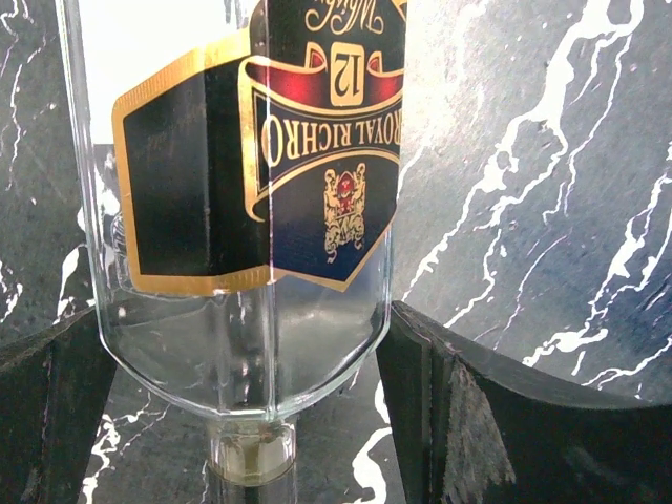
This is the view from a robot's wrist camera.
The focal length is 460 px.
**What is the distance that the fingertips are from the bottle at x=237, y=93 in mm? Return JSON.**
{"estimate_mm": 81}

